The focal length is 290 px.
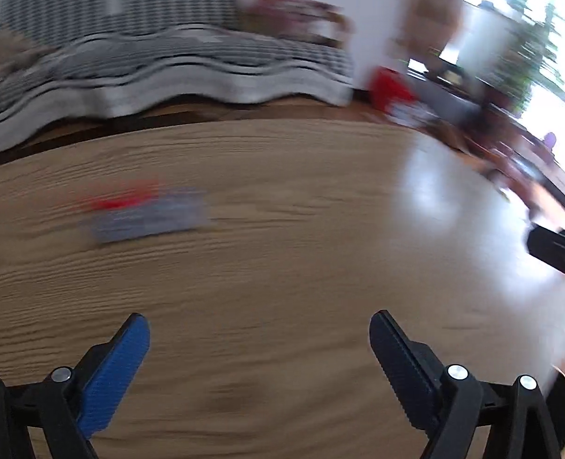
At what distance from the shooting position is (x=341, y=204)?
32.4cm

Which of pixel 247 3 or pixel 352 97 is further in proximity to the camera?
pixel 352 97

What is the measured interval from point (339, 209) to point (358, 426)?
22.2 cm

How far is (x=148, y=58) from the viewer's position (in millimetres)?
689

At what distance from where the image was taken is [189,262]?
0.231 metres

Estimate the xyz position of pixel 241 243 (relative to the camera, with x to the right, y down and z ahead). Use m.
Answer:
(-0.037, 0.013, 0.257)

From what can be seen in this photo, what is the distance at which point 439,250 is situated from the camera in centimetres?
30.1

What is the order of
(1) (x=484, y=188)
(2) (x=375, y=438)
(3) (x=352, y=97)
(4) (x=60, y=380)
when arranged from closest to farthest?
(4) (x=60, y=380) → (2) (x=375, y=438) → (1) (x=484, y=188) → (3) (x=352, y=97)

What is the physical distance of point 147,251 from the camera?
0.753 ft

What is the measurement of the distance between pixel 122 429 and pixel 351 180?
1.178 feet

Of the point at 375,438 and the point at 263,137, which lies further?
the point at 263,137

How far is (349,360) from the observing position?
0.194 metres

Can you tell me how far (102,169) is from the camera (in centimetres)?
30.0

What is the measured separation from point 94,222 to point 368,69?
2305 mm

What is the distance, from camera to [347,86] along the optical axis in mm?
1061

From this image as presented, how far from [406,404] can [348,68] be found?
4.126 feet

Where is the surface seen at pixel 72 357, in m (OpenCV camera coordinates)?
(-0.148, 0.091, 0.149)

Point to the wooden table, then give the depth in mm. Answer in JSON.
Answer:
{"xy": [256, 269], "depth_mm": 239}
